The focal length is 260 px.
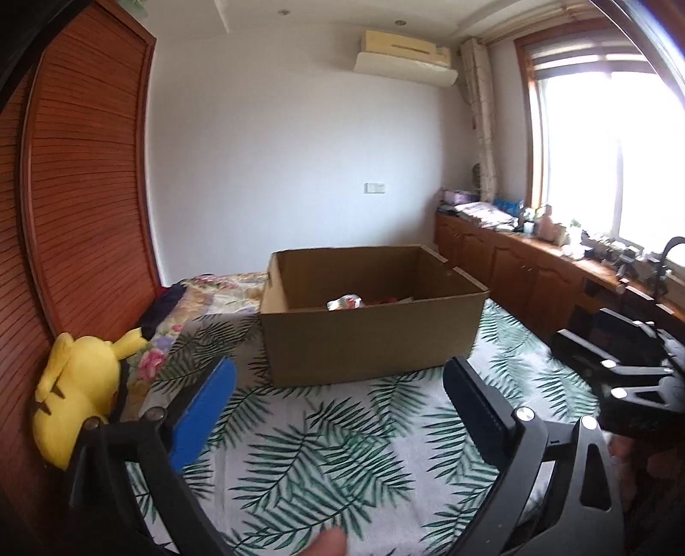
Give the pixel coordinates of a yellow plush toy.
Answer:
(76,401)

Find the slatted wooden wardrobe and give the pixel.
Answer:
(85,191)

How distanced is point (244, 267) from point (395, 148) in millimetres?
1561

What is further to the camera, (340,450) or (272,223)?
(272,223)

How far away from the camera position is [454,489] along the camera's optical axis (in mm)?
184

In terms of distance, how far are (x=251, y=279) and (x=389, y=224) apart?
4.248ft

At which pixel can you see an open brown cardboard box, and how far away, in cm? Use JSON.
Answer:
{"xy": [373, 328], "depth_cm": 30.0}

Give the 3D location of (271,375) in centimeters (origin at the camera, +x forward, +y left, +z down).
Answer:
(31.4, 8.8, 11.7)

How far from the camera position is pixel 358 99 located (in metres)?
1.676

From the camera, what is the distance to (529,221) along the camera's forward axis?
1403 mm

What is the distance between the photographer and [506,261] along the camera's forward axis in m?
1.376

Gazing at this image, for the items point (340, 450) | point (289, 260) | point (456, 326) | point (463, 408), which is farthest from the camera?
point (289, 260)

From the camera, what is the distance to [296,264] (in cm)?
49.2

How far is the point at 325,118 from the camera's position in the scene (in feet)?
5.577

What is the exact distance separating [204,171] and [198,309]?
4.257 feet

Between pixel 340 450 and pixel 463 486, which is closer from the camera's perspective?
pixel 463 486

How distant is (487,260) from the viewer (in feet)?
5.124

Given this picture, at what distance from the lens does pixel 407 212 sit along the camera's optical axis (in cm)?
211.2

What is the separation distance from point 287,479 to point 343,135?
2.059 meters

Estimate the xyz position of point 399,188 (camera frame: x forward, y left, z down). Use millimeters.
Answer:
(2017, -481, -782)
